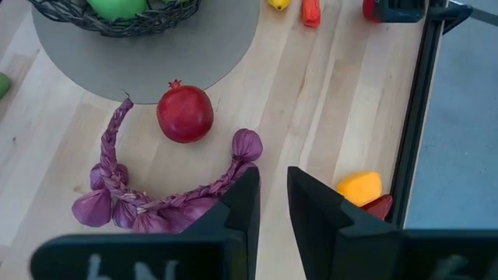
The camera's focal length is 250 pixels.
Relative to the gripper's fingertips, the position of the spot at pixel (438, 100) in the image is higher.
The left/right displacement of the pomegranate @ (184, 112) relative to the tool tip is 98 millimetres to the left.
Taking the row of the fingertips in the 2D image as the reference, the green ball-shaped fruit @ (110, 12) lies above it.
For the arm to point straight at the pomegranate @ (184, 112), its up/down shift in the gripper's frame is 28 millimetres down.
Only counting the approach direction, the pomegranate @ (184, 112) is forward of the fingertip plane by 227 millimetres.
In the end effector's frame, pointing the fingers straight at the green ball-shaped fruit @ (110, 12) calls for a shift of 212 millimetres to the left and 101 millimetres up.
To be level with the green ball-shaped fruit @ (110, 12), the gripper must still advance 300 millimetres.
